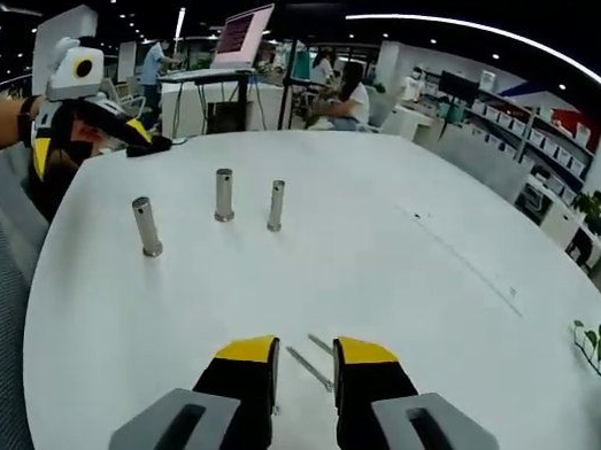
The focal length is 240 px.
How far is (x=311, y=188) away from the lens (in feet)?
1.35

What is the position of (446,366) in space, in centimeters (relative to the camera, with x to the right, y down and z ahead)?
(14.0, 13.3, 17.1)

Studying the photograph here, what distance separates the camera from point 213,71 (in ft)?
1.97

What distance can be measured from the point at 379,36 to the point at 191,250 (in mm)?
6511

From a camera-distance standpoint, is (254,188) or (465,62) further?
(465,62)

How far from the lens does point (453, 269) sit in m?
0.29

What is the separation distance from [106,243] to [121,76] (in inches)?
233.85

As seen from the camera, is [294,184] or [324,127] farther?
[324,127]

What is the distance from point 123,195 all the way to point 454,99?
4106mm

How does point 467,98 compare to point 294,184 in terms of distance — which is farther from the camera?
point 467,98

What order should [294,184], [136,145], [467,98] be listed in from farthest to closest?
[467,98] > [294,184] > [136,145]

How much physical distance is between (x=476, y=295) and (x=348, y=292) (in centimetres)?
19.0

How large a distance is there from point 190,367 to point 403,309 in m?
0.21

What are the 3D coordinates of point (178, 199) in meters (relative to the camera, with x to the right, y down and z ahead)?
(-0.179, -0.039, 0.327)

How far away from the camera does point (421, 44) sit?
3910 millimetres

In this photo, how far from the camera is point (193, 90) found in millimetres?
1452

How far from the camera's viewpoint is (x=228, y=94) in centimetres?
168.5

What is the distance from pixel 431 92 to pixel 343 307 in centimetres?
525.9

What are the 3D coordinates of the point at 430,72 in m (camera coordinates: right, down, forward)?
(2.813, -3.326, 3.967)

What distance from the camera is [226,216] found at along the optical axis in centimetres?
30.1

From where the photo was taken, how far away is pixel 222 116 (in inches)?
84.26

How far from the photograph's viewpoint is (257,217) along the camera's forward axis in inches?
12.55

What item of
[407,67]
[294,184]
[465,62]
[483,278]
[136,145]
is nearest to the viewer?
[136,145]
